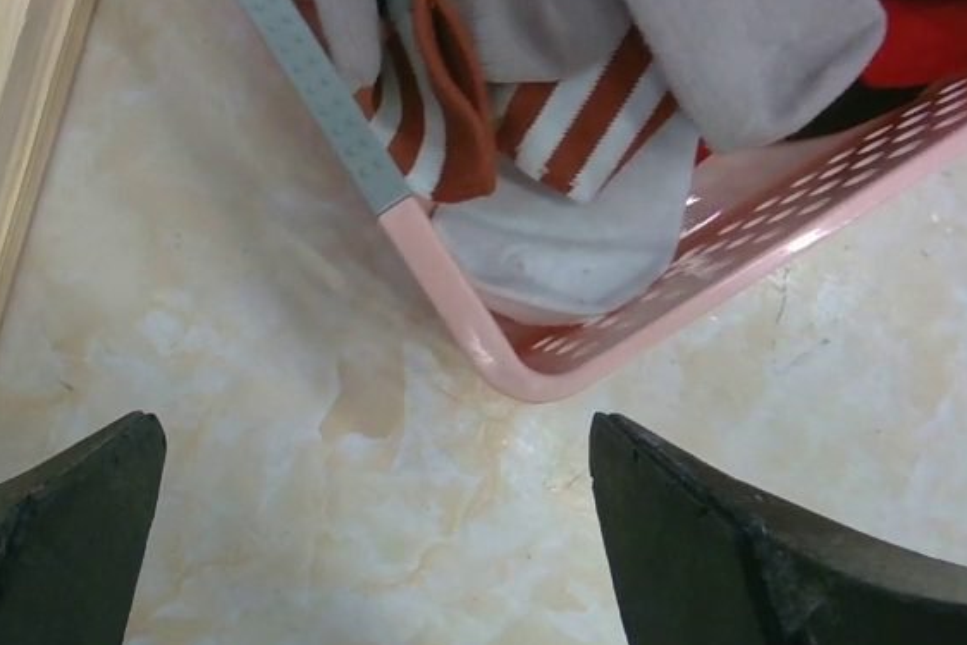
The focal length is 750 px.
Q1. Does the hand's line of travel pass the basket at (548, 360) at a distance of 40mm or less? Return a boolean.
A1. False

Q2. If we only count the gripper's forward direction, how far is the basket at (548, 360) from the fingertips in millimeters?
A2. Roughly 44mm

